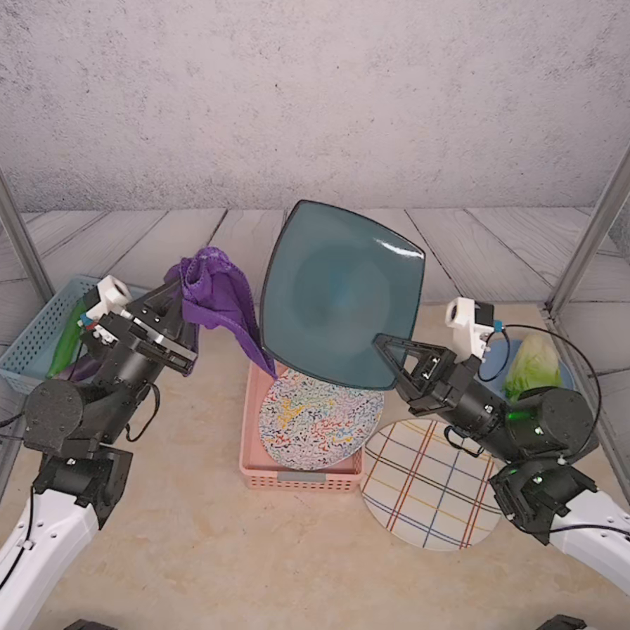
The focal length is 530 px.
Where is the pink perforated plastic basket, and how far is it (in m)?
(259, 472), 0.889 m
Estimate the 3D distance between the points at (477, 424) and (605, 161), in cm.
73.0
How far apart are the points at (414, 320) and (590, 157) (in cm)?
66.2
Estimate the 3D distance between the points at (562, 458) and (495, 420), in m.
0.083
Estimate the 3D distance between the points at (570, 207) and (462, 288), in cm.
27.5
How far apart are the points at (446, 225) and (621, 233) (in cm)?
33.2
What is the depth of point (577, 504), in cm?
54.0
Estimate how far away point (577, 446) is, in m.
0.499
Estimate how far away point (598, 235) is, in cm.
109.4
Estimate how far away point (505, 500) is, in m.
0.566
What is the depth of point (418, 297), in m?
0.612
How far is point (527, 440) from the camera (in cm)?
52.9
